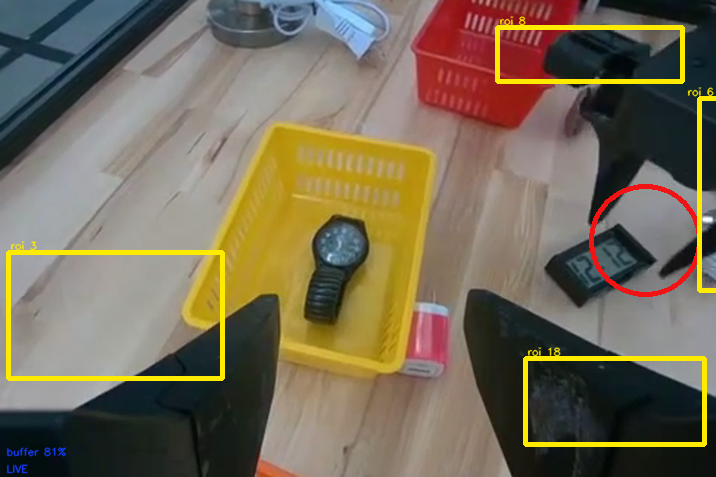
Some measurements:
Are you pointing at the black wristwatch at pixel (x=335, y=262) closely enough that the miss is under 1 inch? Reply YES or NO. NO.
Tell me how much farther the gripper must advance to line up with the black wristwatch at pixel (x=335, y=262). 7 inches.
